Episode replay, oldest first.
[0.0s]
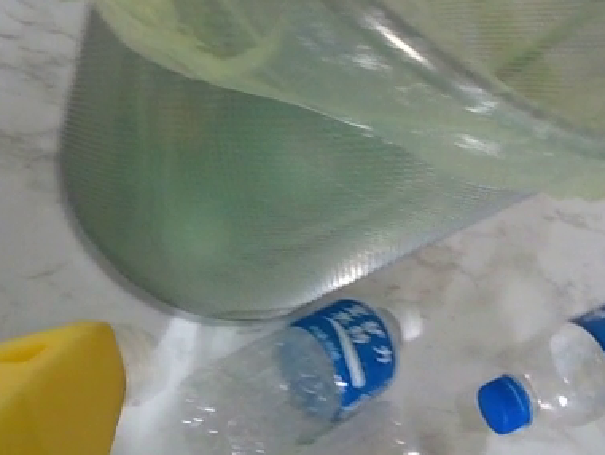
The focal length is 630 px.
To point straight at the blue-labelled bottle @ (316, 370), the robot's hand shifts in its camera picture down.
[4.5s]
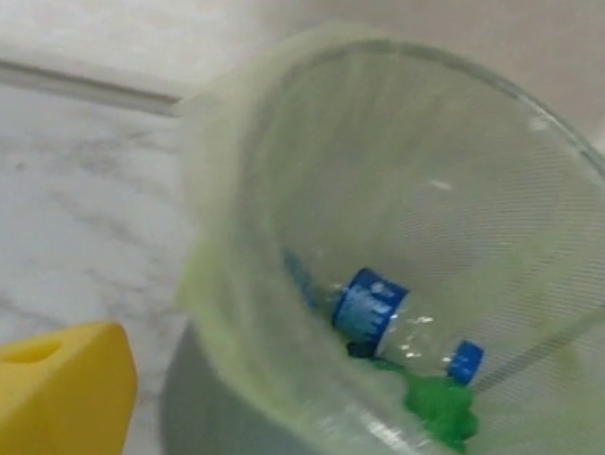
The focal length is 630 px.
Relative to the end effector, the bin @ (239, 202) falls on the left.
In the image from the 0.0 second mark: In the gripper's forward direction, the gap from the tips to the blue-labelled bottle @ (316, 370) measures 18.4 centimeters.
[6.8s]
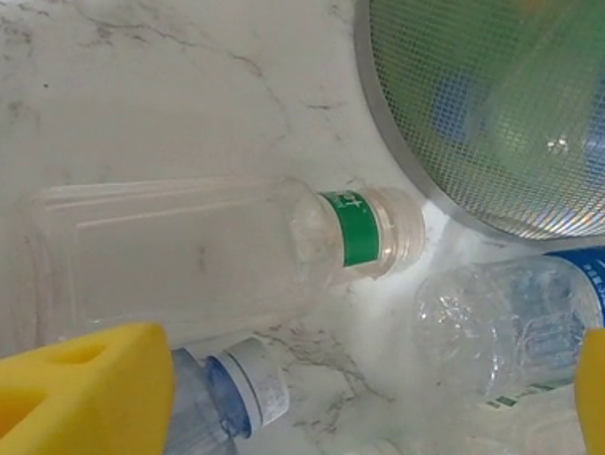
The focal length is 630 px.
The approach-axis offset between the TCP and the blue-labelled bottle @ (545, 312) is 16.8 centimeters.
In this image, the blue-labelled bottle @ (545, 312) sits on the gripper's right.
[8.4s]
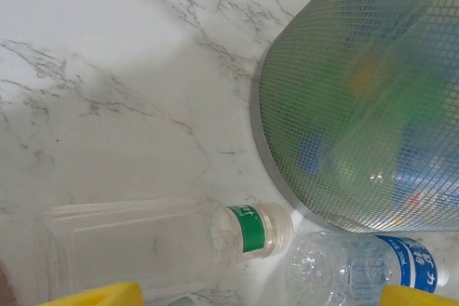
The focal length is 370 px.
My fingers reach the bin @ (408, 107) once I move 7.3 centimeters to the right, 1.8 centimeters up and 11.3 centimeters forward.
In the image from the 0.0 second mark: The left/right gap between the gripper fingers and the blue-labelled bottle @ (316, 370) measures 3.5 centimeters to the left.
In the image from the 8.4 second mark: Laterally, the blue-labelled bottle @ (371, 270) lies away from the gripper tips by 8.9 centimeters to the right.
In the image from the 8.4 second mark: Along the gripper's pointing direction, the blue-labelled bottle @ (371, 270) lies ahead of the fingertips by 16.0 centimeters.
